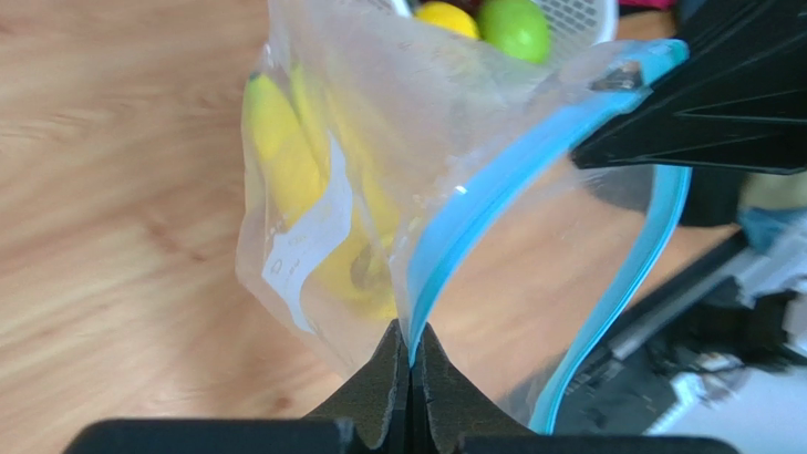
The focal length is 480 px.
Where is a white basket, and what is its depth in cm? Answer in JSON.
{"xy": [579, 28], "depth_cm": 47.7}
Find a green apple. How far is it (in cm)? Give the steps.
Pixel: (520, 41)
Edges: (480, 32), (549, 32)
Span in pixels = 549 − 480 = 69 px
True span ≈ 6.3 cm
Depth = focal length × true span ÷ span in pixels = 480 × 6.3 ÷ 69 = 43.8 cm
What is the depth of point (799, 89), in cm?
15.1
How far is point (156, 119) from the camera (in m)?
0.372
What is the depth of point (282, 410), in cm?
41.2
